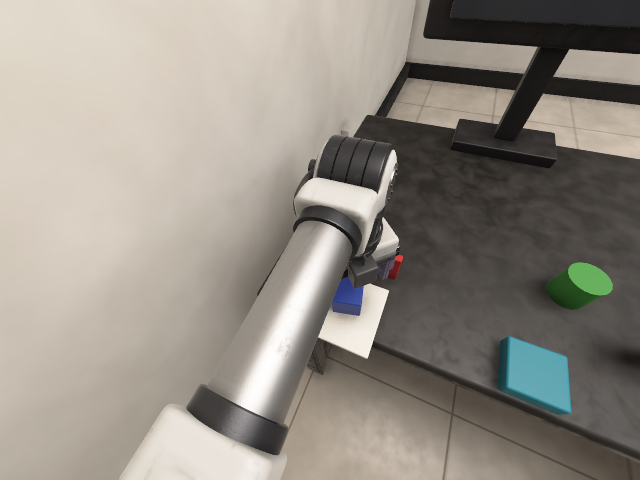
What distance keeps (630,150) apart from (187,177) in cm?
272.1

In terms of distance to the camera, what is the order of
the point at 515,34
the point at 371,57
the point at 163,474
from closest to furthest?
the point at 163,474, the point at 515,34, the point at 371,57

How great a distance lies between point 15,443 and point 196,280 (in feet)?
1.322

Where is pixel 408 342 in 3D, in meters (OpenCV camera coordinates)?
(0.149, 0.173, 0.447)

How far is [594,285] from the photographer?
1.385 feet

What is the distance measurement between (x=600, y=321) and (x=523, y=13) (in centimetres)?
55.4

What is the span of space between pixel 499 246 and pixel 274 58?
756 millimetres

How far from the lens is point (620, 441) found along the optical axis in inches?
14.01

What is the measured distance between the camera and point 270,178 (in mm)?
925

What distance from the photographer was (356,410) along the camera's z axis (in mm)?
1032

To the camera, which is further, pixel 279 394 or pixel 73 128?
pixel 73 128

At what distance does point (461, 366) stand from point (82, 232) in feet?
2.141

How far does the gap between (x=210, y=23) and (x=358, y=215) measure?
1.980 ft

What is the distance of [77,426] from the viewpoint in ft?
1.747

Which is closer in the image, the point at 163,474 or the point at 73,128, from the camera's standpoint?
the point at 163,474

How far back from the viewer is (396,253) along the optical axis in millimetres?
375

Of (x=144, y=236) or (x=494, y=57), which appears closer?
(x=144, y=236)

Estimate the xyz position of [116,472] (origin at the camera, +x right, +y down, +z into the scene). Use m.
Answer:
(-0.512, 0.586, 0.668)

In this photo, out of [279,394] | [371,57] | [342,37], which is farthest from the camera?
[371,57]

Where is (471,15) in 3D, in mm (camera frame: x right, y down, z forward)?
(287, -426, 503)

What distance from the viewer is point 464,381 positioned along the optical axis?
411 millimetres

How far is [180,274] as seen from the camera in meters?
0.668

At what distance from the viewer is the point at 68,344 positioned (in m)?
0.470
